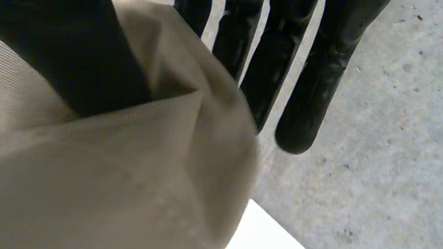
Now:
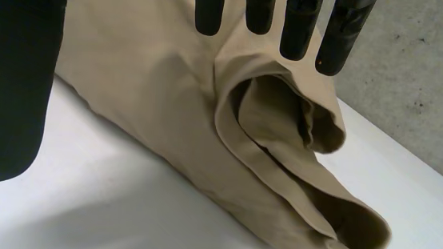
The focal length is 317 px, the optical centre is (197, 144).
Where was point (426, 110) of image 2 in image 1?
[356, 239]
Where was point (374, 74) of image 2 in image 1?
[304, 194]
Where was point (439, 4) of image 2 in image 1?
[359, 134]
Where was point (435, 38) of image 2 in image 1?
[358, 167]
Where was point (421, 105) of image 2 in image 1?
[350, 233]
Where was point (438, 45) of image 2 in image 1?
[362, 174]
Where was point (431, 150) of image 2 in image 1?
out of view
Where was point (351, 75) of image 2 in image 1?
[282, 193]
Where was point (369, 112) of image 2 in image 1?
[301, 235]
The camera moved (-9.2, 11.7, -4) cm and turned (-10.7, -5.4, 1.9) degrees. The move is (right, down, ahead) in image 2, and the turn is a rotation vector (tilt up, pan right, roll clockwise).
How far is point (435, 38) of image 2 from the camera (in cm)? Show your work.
In image 1: (358, 167)
Lens distortion: small
With the camera's turn undone = (358, 167) rotated by (10.7, 5.4, -1.9) degrees = (398, 101)
Disparity in y = 101 - 38 = 63 px
Pixels from centre = 101 - 144 = -43 px
Depth = (focal length × move down - pixels from centre × move ahead) / disparity = (317 × 11.7 - (-43) × (-4)) / 63 = (3708.9 - 172) / 63 = 3536.9 / 63 = 56.1 cm
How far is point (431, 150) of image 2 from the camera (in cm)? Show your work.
In image 1: out of view, so can't triangulate
Depth ≈ 58.2 cm
